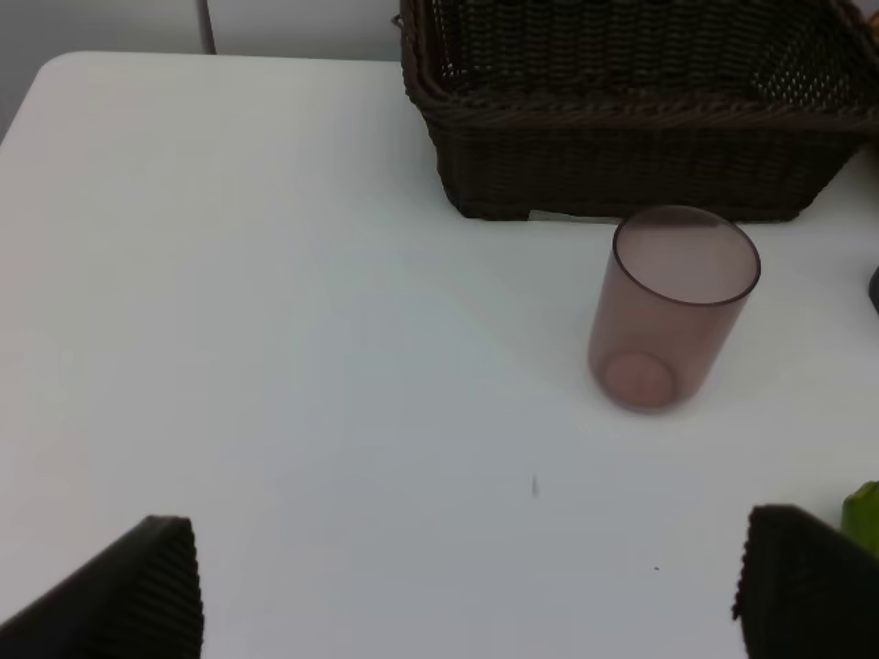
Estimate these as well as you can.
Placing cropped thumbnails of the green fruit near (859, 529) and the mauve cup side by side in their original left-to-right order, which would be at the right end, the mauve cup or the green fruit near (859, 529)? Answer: the green fruit
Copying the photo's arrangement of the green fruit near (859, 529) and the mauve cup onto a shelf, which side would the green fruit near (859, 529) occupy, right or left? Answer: right
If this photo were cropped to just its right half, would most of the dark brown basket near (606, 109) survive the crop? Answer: yes
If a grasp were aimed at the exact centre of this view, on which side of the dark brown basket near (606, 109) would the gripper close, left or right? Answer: left
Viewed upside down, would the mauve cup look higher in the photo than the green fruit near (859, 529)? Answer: no
